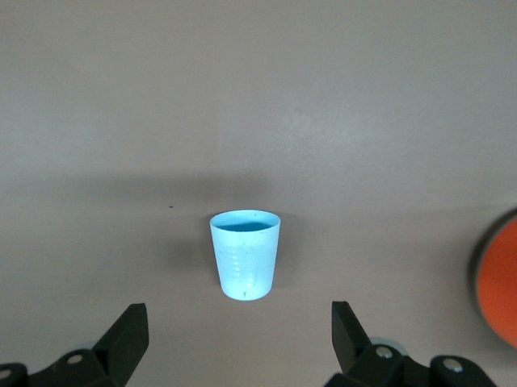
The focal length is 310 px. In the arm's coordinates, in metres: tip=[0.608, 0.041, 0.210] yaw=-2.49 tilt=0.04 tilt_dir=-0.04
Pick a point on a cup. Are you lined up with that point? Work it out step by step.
Cup: at (245, 255)
Spot straight below the gripper: (252, 244)
Error right in the picture ≈ -0.006 m
Error up in the picture ≈ -0.011 m
Picture right, in the arm's axes = (cos(yaw), sin(yaw)) = (cos(-2.49), sin(-2.49)) = (-0.795, -0.606)
Picture up, in the arm's axes = (-sin(yaw), cos(yaw)) = (0.606, -0.795)
Move = error right × picture right + error up × picture up = -0.006 × (-0.795, -0.606) + (-0.011) × (0.606, -0.795) = (-0.002, 0.012) m
Target = tip + move = (0.608, 0.041) + (-0.002, 0.012) = (0.606, 0.053) m
Distance to move = √((-0.002)² + 0.012²) = 0.012 m
Lined up (within 0.02 m)? 0.012 < 0.02, so yes
